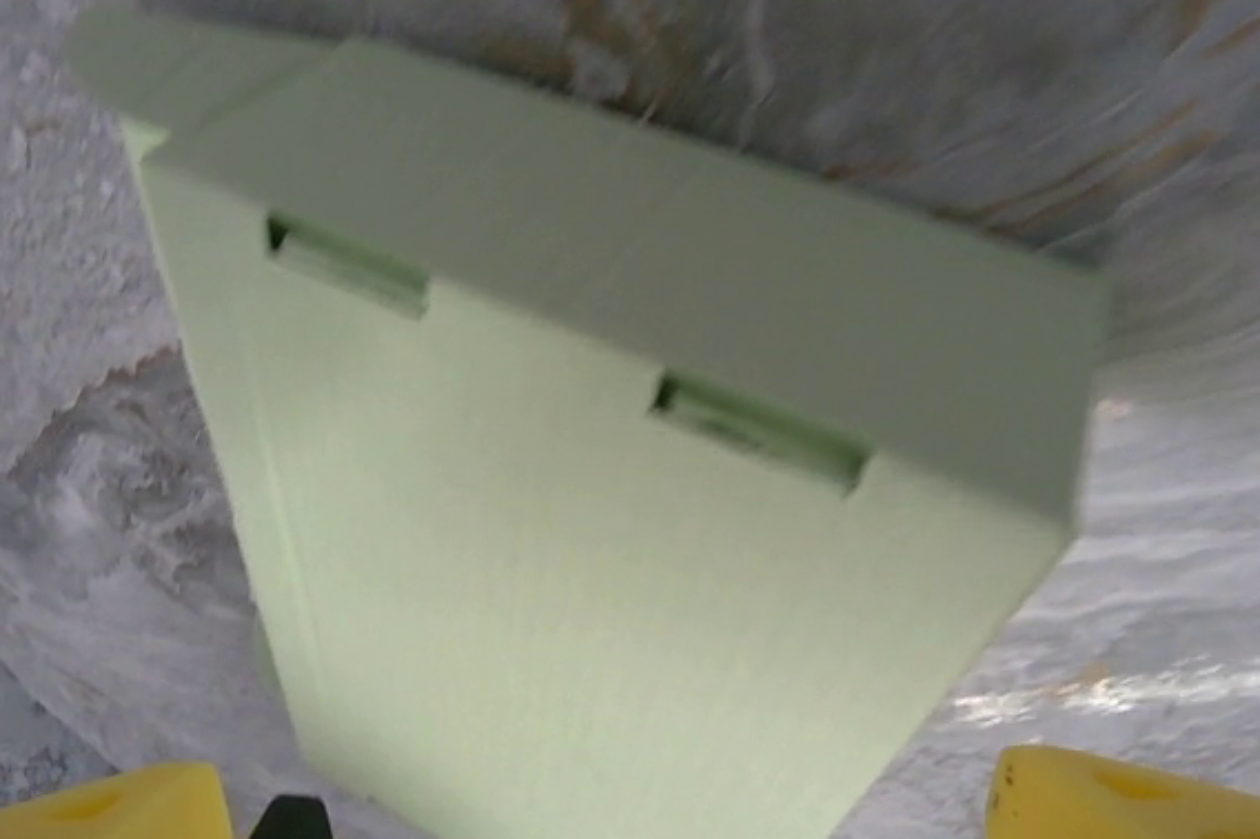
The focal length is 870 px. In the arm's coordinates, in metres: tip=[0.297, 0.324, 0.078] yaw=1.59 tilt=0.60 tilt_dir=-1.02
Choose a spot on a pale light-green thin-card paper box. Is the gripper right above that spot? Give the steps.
Pale light-green thin-card paper box: at (651, 456)
Spot straight below the gripper: (682, 668)
Gap right in the image ≈ -0.004 m
Gap up in the image ≈ 0.032 m
Image right, in the arm's axes = (cos(yaw), sin(yaw)) = (cos(1.59), sin(1.59)) = (-0.019, 1.000)
Image up, in the arm's axes = (-sin(yaw), cos(yaw)) = (-1.000, -0.019)
Move = gap right * image right + gap up * image up = -0.004 * (-0.019, 1.000) + 0.032 * (-1.000, -0.019) = (-0.032, -0.005) m
Target = tip + move = (0.297, 0.324) + (-0.032, -0.005) = (0.265, 0.319) m
Length of the move = sqrt((-0.032)^2 + (-0.005)^2) = 0.032 m
Lined up (within 0.02 m)? 0.032 >= 0.02, so no
